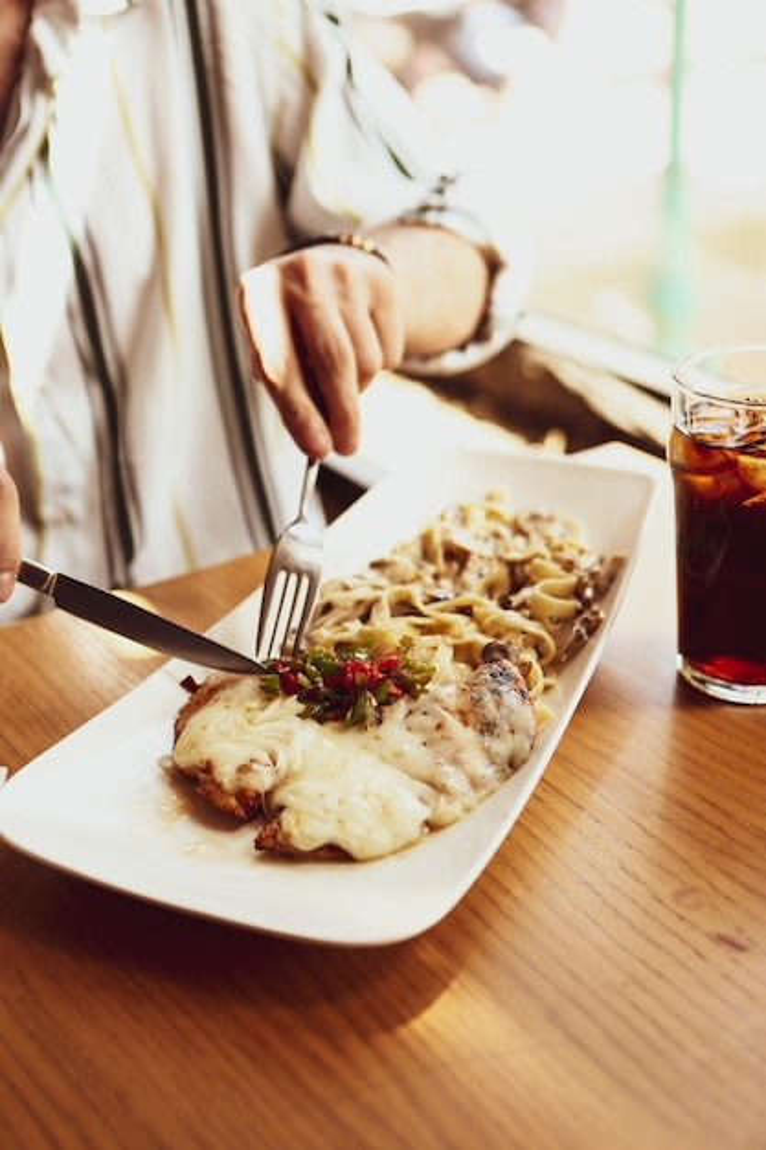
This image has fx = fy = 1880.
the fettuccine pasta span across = 0.137 metres
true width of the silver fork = 0.024 metres
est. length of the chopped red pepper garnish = 0.070 metres
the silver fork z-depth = 0.865 metres
